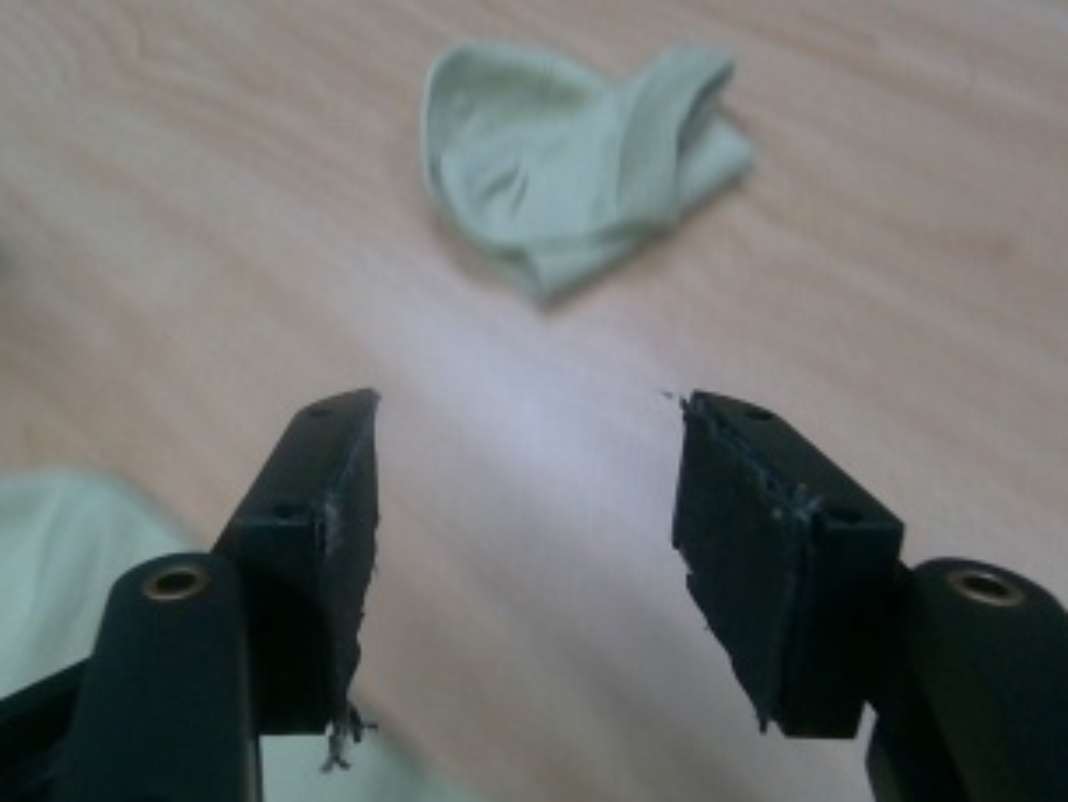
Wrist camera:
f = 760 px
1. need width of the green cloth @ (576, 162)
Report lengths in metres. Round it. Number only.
0.10
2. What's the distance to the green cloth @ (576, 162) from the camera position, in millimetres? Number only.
226
